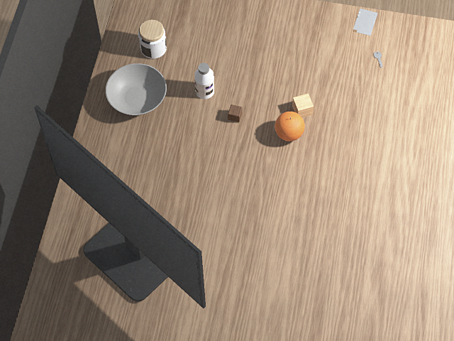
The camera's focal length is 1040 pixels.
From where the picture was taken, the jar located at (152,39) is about 291 centimetres away.
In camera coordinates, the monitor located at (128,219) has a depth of 246 centimetres.
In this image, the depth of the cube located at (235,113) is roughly 286 centimetres.
